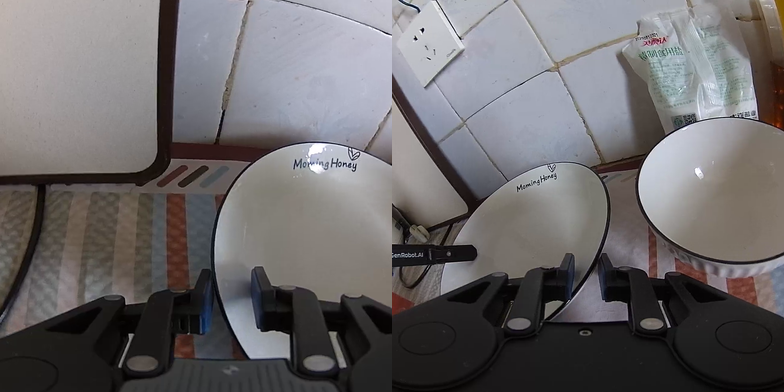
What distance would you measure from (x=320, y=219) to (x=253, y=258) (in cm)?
6.8

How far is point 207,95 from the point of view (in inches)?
8.45

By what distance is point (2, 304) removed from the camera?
147 millimetres

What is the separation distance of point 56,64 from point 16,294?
13.5 cm

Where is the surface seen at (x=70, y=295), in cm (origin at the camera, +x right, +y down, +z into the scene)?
(-7.5, 5.7, 15.9)

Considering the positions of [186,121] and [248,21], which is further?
[186,121]

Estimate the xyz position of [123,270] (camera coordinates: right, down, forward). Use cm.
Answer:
(-4.4, 4.4, 17.3)

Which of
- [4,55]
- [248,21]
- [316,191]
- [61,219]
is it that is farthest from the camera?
[316,191]

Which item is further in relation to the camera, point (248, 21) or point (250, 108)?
point (250, 108)

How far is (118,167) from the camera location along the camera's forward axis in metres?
0.196

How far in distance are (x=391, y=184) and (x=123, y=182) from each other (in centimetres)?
20.9

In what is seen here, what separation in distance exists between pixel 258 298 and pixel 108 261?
0.101 m

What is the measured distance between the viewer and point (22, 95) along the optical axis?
0.148 meters

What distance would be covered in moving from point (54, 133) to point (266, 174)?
0.141m

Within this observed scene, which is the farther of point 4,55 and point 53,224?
point 53,224

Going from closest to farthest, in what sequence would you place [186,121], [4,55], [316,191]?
[4,55]
[316,191]
[186,121]

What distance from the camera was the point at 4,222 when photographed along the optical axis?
7.09 inches

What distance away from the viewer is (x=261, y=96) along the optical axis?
8.52 inches

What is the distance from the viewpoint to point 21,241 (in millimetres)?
175

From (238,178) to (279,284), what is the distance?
69 millimetres

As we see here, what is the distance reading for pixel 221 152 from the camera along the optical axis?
239 mm

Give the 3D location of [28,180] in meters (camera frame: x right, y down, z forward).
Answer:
(-0.124, -0.012, 0.197)

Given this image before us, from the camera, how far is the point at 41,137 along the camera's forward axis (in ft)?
0.562
